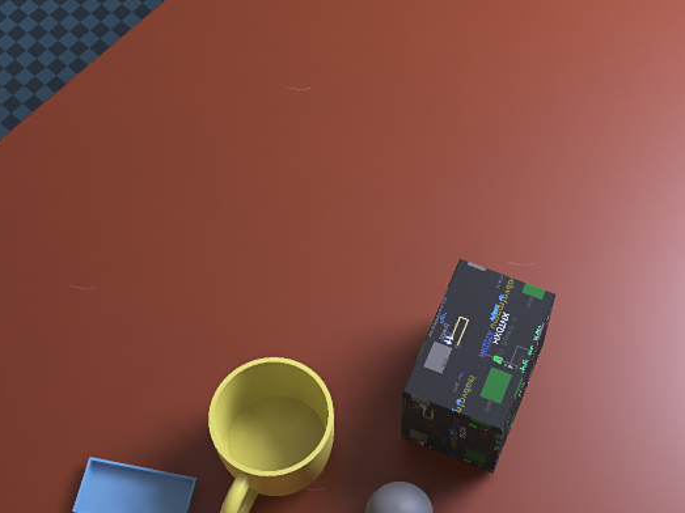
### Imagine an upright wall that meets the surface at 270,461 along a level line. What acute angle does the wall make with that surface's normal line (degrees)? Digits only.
0

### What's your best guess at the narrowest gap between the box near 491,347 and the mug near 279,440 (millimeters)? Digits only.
42

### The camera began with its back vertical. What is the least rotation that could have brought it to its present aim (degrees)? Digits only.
65

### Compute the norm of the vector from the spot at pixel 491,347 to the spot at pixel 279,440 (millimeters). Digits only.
163

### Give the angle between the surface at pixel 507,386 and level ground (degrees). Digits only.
0

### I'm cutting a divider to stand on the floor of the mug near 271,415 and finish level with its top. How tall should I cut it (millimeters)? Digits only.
56

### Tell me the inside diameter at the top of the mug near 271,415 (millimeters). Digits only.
70

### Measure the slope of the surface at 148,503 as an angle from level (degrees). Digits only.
0

